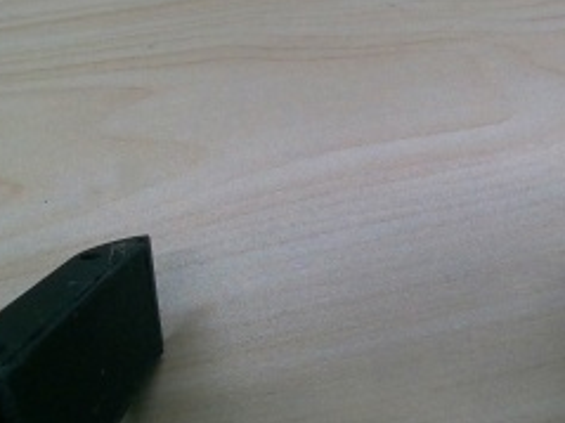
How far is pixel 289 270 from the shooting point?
0.106 m

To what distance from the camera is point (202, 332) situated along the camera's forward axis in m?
0.103

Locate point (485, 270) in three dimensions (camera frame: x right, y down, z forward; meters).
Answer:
(0.042, 0.012, 0.101)

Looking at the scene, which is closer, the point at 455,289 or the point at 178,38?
the point at 455,289

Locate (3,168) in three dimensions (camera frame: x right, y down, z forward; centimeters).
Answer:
(-6.4, -1.0, 12.8)

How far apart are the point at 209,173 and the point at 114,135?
26mm

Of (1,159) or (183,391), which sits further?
(1,159)

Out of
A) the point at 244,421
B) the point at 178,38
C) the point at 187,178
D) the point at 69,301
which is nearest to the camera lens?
the point at 69,301

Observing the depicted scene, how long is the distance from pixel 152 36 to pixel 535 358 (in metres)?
0.123

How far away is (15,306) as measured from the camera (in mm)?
69

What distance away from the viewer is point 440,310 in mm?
98

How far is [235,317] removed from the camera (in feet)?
0.339

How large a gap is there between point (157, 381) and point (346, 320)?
0.123 ft

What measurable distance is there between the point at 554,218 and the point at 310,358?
0.060 metres

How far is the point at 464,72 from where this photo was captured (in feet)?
0.415

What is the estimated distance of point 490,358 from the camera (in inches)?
3.63

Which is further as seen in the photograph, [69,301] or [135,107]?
[135,107]

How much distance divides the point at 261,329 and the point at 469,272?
1.71 inches

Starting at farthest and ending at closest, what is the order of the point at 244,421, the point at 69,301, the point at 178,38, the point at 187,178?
the point at 178,38 → the point at 187,178 → the point at 244,421 → the point at 69,301

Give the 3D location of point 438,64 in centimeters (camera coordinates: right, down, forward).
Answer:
(4.0, -3.8, 12.9)

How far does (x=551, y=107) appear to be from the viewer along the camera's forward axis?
0.387 feet

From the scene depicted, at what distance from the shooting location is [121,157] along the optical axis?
0.126m

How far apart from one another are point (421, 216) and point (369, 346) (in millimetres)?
31
